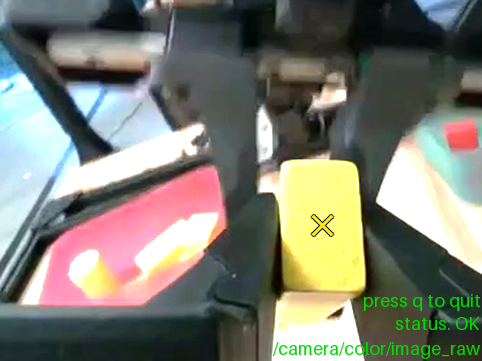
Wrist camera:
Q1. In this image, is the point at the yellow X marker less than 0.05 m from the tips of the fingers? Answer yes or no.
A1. yes

